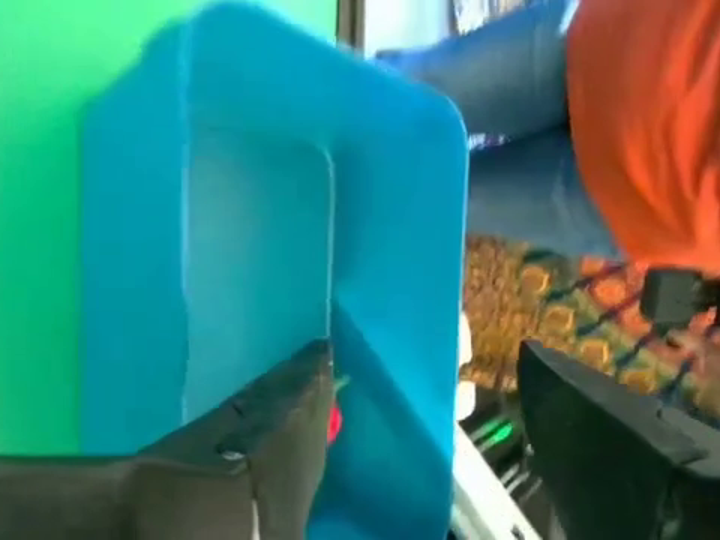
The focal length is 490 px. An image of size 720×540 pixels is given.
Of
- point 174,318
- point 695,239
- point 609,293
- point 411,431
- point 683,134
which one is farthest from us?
point 609,293

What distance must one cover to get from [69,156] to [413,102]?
111mm

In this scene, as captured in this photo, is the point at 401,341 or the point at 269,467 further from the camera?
the point at 401,341

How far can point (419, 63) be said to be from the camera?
876 mm

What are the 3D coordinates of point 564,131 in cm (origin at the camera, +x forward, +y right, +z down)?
(74.6, 31.7, -21.5)

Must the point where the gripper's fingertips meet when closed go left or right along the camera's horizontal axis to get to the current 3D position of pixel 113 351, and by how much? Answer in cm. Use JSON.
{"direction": "left", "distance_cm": 7.7}

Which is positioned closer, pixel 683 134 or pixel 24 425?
pixel 24 425

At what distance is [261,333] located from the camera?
199mm

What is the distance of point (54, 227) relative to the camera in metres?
0.140

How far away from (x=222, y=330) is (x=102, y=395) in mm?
56

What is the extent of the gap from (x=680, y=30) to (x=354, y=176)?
1.711 feet

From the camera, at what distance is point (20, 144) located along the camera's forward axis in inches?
5.25

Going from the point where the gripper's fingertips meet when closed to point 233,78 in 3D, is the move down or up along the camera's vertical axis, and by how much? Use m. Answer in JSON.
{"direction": "up", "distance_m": 0.079}

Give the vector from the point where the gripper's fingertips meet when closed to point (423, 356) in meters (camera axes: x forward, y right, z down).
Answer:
(0.091, 0.015, 0.015)

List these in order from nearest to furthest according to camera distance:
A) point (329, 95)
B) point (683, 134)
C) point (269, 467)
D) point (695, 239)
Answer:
point (269, 467) → point (329, 95) → point (683, 134) → point (695, 239)

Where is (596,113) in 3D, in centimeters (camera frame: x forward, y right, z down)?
(64.8, 31.9, -21.1)

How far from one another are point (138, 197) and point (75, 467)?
0.297 feet

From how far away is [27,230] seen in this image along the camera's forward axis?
0.136 meters

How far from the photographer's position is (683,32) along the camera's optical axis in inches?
20.76

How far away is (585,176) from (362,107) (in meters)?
0.629

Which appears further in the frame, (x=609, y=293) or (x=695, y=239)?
(x=609, y=293)

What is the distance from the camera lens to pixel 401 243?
0.681 ft

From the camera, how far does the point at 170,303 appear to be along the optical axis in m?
0.104

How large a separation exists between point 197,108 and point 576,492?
0.161 metres

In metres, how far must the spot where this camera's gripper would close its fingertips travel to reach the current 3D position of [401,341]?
0.098

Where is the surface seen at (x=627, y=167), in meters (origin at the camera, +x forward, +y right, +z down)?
(0.632, 0.353, -0.135)

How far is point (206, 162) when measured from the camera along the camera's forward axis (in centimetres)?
18.0
